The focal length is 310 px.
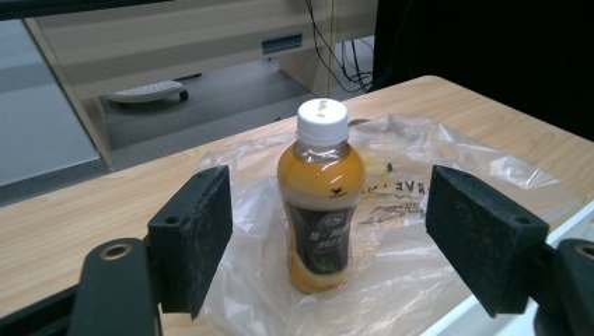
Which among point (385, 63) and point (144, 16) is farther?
point (385, 63)

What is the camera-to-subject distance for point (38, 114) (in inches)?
42.71

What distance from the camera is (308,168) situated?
18.3 centimetres

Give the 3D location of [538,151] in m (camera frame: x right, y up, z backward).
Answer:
(0.331, 0.023, -0.414)

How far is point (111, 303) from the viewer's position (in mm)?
51

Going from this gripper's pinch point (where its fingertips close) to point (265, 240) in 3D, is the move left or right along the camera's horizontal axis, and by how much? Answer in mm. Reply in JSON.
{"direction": "left", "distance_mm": 31}

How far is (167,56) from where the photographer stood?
4.031 ft

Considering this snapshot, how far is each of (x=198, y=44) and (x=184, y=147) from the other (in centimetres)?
47.5

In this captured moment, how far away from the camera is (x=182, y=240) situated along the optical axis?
0.07 meters

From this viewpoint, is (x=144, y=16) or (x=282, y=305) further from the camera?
(x=144, y=16)

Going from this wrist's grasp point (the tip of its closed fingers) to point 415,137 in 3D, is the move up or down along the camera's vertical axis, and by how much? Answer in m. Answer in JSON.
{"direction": "up", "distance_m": 0.038}

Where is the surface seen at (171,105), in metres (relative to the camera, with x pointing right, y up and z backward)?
(-0.727, 0.362, -1.750)

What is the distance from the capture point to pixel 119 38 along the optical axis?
3.645 feet

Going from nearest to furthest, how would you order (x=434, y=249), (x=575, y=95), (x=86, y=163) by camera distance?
(x=434, y=249) < (x=575, y=95) < (x=86, y=163)

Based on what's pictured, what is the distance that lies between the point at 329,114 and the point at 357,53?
1.82 metres

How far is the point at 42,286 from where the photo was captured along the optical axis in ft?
0.90

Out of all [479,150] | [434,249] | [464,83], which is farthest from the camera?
[464,83]

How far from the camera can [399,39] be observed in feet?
4.44

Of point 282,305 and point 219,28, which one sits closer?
point 282,305

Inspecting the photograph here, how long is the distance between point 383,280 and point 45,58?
1.31m

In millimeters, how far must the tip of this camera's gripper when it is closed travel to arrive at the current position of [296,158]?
77

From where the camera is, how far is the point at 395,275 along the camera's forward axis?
174mm

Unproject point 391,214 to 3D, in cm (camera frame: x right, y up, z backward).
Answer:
(10.0, -4.9, -32.2)

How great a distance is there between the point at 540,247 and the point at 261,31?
145.4 centimetres

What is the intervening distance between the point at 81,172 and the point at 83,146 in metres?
0.12

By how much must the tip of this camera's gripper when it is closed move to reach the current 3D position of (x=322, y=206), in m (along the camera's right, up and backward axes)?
(0.006, -0.016, -0.073)

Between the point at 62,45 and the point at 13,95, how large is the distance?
0.23 m
